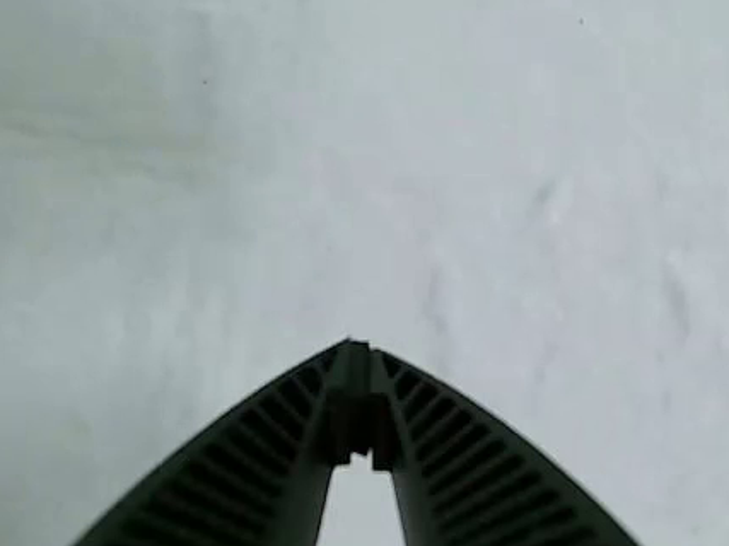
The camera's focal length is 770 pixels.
distance camera to point <374, 493> (inches):
8
distance from camera to point <610, 277> (inches):
7
real distance point <147, 304> to point <374, 493> (inches):
3
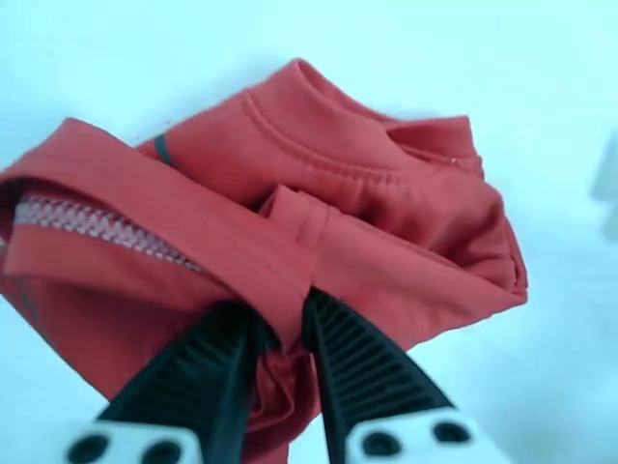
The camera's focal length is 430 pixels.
distance camera to point <614, 348> (inches):
8
distance from camera to point <585, 362> (inches):
8
real distance point <583, 236> to point <614, 348> (inches):
2
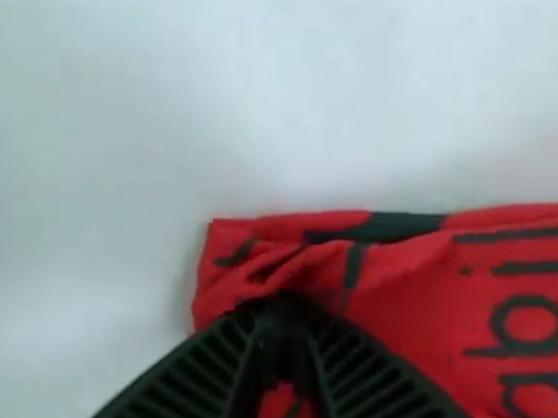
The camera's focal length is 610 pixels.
distance camera to point <49, 85> (inches):
5
distance from camera to point <57, 318> (inches):
5
real distance point <49, 85> to point <337, 366> (inches):
3
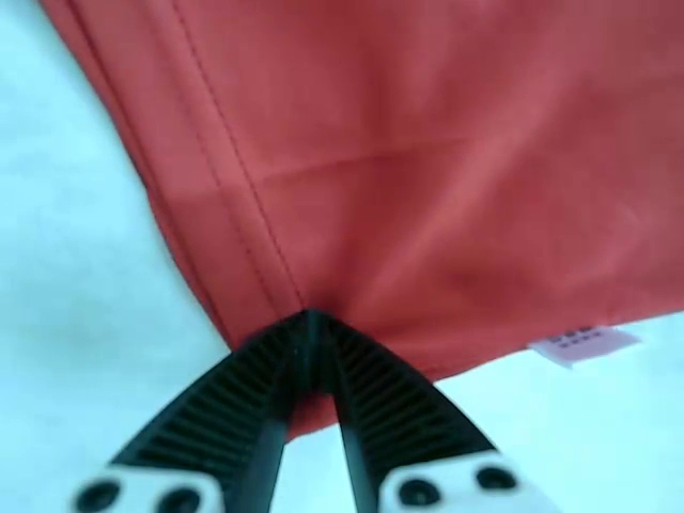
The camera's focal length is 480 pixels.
distance camera to point <263, 81> (inches):
4
distance from camera to point <522, 292> (inches):
6
real distance point <263, 81> to point <522, 292> (inches):
4
